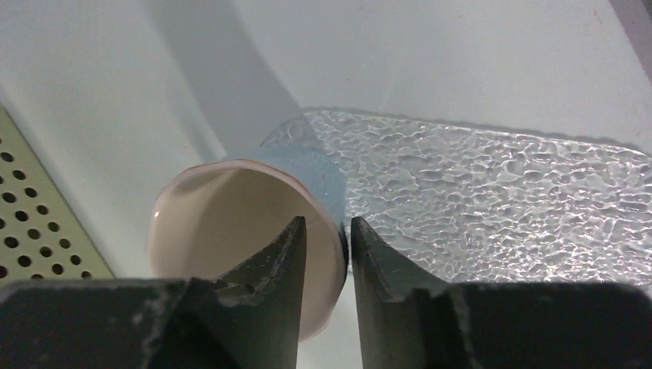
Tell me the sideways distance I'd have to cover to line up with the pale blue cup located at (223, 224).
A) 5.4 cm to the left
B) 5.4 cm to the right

A) 5.4 cm to the left

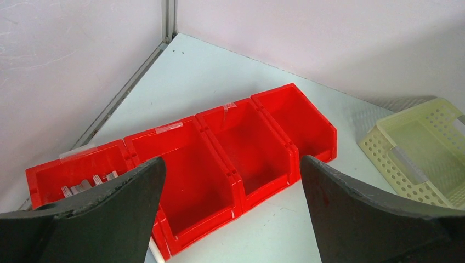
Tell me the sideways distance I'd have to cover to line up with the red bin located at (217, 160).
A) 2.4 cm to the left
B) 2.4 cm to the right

A) 2.4 cm to the left

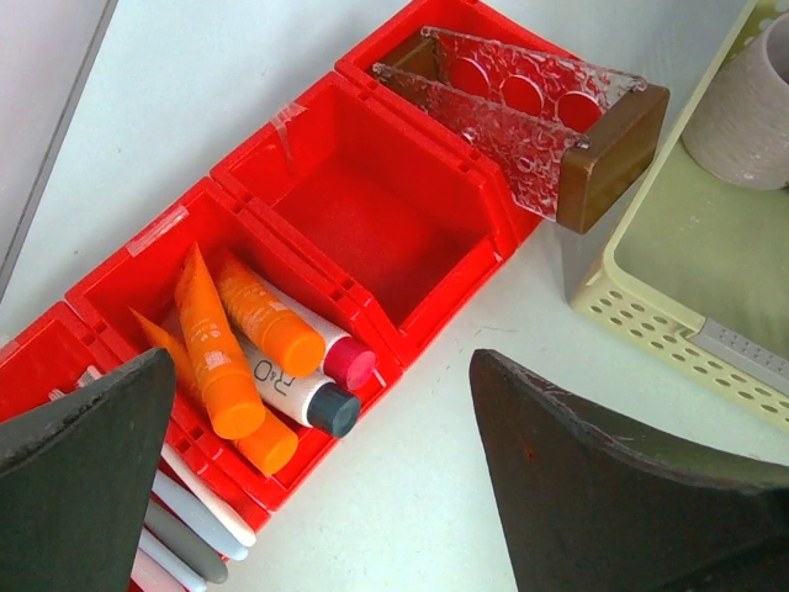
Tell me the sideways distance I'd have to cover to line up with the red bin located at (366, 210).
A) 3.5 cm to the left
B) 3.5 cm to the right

B) 3.5 cm to the right

